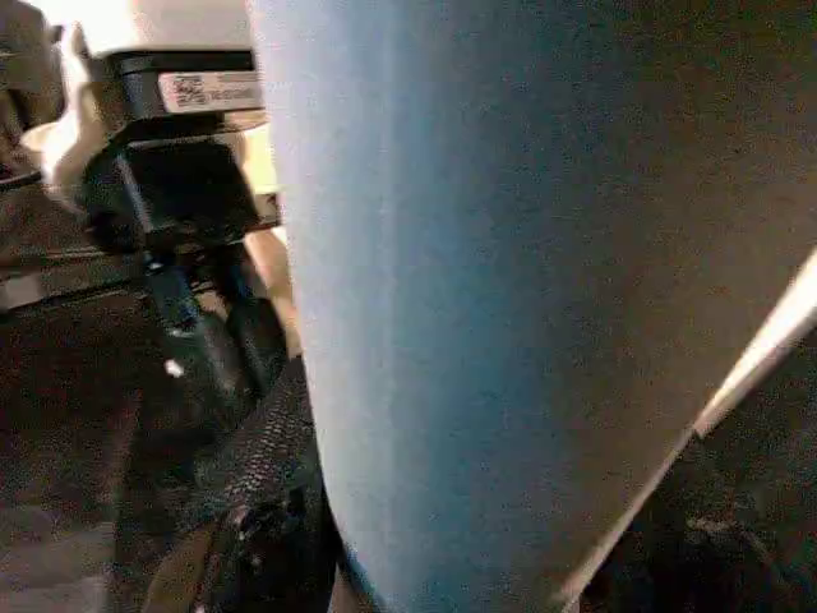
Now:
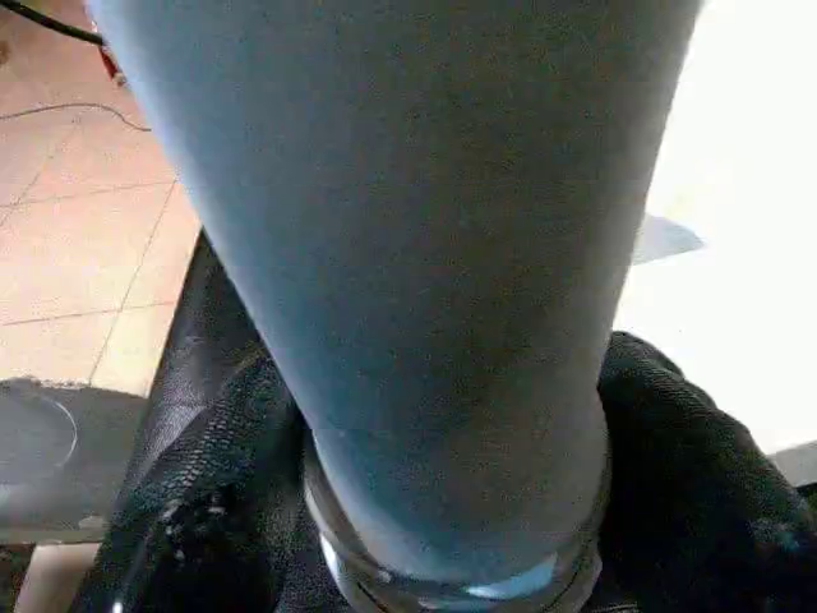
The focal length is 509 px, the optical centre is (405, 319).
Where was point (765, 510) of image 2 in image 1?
on the gripper
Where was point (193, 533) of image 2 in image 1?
on the gripper
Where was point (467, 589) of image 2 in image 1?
out of view
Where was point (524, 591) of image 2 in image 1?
out of view
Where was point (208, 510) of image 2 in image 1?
on the gripper
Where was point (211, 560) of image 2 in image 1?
on the gripper
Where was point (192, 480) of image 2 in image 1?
on the gripper
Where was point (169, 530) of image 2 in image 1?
on the gripper
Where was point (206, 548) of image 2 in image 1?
on the gripper
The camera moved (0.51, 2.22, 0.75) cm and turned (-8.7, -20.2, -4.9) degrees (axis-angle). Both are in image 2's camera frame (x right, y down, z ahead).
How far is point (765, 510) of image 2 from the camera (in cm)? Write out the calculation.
In image 1: it moves with the camera, so can't triangulate
Depth ≈ 5.9 cm
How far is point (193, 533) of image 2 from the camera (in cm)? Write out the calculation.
In image 1: it moves with the camera, so can't triangulate
Depth ≈ 6.0 cm
